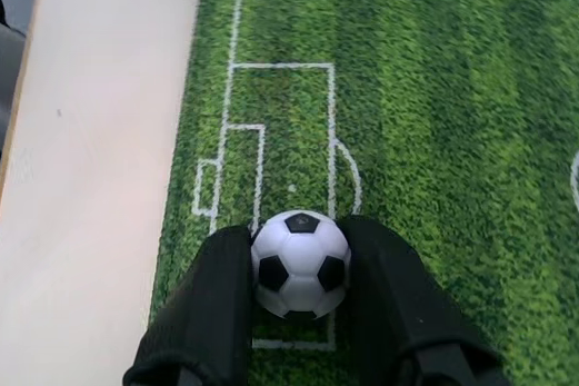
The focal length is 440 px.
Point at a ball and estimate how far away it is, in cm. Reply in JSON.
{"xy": [301, 264], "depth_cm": 8.1}
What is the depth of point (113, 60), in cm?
12.9
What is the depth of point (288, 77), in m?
0.117
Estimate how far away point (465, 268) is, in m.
0.096
